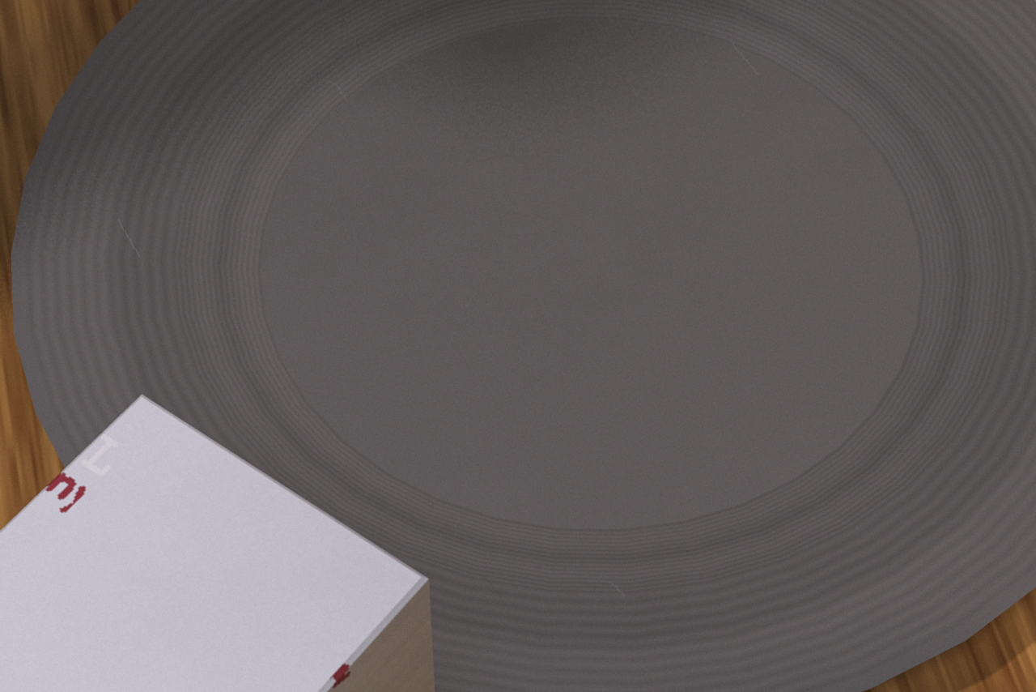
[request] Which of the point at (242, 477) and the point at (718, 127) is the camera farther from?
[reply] the point at (718, 127)
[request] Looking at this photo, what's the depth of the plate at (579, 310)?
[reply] 56.7 cm
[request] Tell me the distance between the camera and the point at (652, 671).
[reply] 50.0 cm
